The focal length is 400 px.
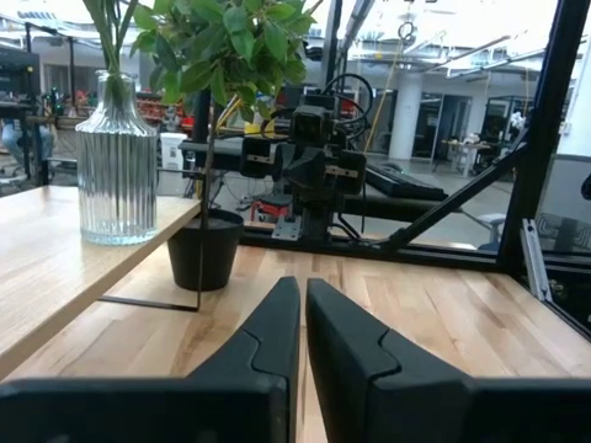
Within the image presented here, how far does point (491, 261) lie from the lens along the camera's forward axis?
76.7 centimetres

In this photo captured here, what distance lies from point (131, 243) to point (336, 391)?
29.1cm

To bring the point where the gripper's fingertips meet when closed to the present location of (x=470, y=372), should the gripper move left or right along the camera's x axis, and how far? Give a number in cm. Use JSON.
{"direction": "right", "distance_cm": 18.6}

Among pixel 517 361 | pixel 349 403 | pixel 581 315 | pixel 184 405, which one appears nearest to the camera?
pixel 184 405

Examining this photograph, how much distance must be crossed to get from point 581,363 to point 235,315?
0.411m

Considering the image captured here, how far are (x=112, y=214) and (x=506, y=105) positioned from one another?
4018 mm

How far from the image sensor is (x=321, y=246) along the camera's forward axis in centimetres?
76.5

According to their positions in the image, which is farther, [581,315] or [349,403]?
[581,315]

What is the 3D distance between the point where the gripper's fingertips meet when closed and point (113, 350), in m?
0.385

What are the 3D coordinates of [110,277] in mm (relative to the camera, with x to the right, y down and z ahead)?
(-130, 39, 269)

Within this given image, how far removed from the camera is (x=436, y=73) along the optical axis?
366.6cm

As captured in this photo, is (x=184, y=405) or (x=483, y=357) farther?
(x=483, y=357)

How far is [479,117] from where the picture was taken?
12.124 feet

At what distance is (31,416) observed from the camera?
0.034 meters

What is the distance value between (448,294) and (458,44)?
3632 mm

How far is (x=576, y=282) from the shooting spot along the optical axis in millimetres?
743

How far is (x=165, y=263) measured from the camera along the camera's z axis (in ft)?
2.182

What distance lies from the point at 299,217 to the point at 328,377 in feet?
2.333

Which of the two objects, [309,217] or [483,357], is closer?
[483,357]

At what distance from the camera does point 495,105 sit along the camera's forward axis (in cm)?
365.7

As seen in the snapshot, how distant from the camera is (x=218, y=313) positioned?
51.5 centimetres

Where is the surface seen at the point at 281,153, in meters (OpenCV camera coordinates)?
(-0.022, -0.101, 0.591)

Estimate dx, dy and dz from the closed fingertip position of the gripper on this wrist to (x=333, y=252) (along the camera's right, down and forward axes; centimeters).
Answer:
(6.8, 4.0, 66.4)

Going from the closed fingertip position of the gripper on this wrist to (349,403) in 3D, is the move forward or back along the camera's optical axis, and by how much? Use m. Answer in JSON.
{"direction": "back", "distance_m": 0.041}

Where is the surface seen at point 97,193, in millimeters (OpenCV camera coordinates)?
(-155, -22, 302)

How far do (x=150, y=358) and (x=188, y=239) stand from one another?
7.68 inches

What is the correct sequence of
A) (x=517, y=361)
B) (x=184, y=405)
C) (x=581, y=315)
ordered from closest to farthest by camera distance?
(x=184, y=405) → (x=517, y=361) → (x=581, y=315)
